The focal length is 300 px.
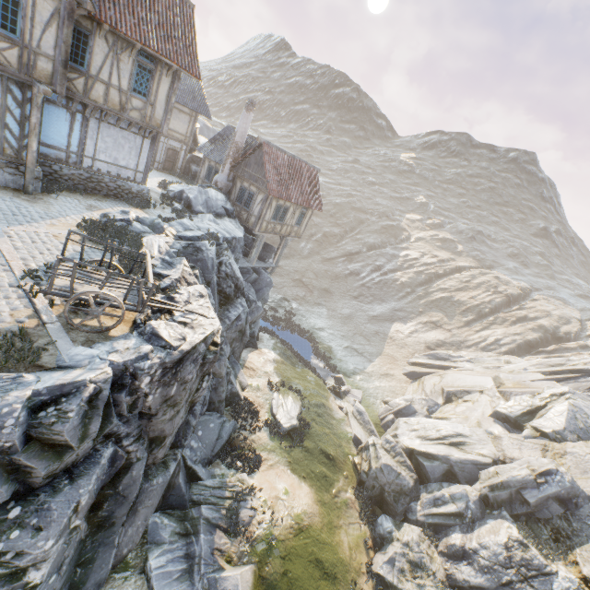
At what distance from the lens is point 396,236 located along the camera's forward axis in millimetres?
56844

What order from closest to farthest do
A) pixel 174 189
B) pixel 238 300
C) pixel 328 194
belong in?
1. pixel 238 300
2. pixel 174 189
3. pixel 328 194

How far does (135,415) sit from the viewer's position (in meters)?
7.27

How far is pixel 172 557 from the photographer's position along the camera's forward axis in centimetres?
945

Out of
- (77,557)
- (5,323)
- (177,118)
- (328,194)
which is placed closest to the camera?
(5,323)

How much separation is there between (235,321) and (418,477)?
1456 centimetres

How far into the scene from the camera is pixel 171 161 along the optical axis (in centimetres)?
2717

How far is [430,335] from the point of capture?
3731 cm

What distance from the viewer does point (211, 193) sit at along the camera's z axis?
2083 centimetres

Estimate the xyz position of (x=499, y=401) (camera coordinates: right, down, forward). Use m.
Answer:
(15.84, 8.26, 22.89)

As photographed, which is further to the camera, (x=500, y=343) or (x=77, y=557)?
(x=500, y=343)

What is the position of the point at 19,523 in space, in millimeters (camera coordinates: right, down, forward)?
(-4996, 4142, 5355)

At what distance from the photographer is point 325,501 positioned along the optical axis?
14.8 metres

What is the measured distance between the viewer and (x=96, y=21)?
11477mm

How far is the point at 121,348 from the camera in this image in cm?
688

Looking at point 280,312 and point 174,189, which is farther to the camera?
point 280,312

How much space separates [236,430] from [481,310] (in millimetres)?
39374

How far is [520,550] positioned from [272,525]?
1069 centimetres

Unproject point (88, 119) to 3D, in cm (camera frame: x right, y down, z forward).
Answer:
(-940, -798, 1340)

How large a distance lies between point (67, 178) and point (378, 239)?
48247mm

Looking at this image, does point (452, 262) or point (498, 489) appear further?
point (452, 262)

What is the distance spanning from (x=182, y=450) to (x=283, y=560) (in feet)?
18.8

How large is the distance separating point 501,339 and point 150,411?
4084 cm
